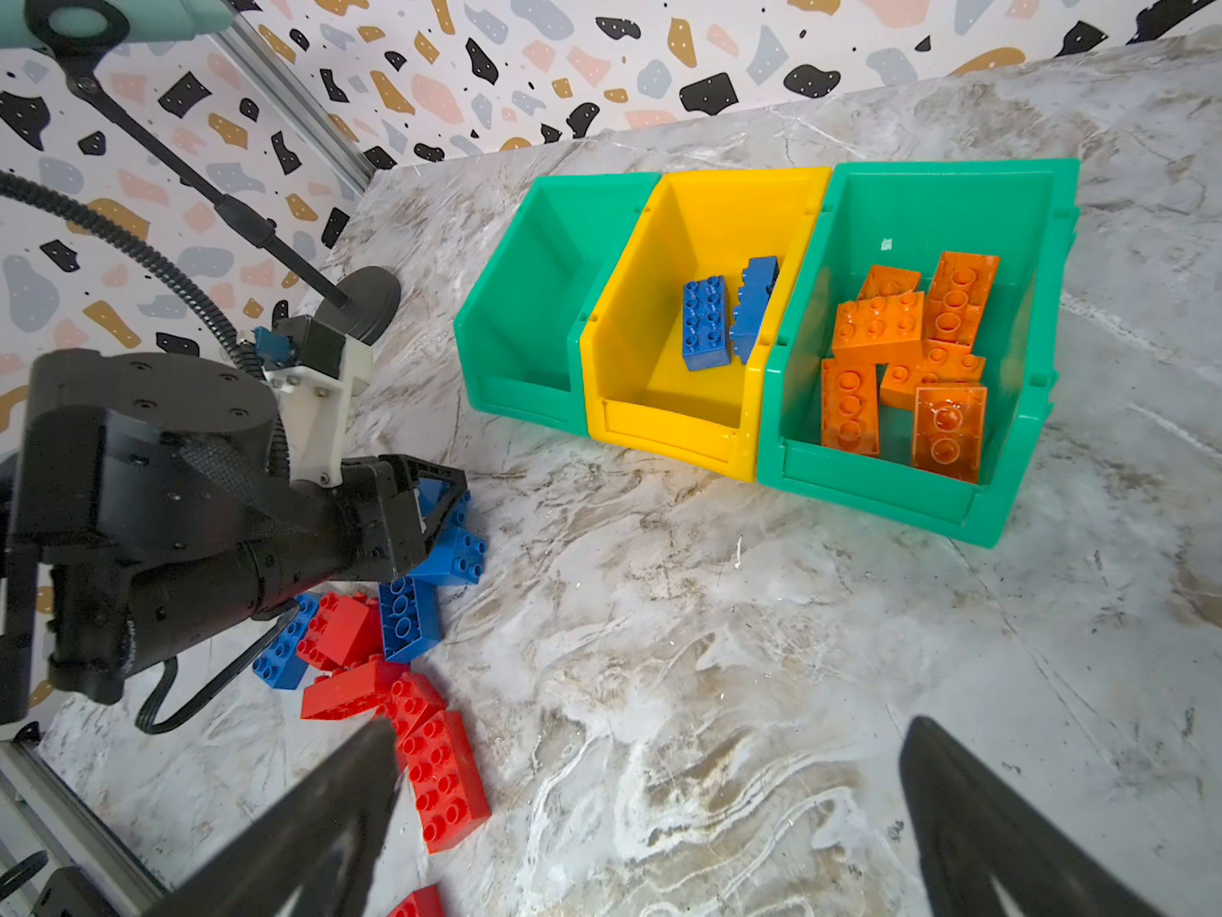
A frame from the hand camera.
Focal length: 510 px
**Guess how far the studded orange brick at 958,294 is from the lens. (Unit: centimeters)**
30.7 centimeters

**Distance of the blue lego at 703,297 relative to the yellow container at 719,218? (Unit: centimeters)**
5.3 centimeters

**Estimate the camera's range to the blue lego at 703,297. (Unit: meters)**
0.383 meters

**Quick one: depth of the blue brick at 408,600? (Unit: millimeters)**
370 millimeters

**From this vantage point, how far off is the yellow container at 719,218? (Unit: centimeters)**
37.2 centimeters

